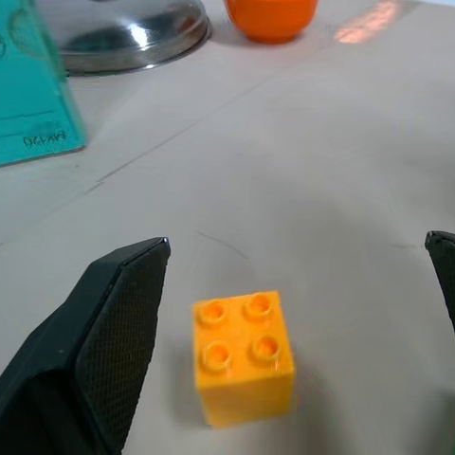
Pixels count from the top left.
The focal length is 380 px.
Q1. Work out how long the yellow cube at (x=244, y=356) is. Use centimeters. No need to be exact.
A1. 5 cm

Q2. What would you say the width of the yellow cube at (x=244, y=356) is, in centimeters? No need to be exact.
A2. 3 cm

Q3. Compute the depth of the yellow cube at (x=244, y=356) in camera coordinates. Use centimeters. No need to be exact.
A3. 12 cm

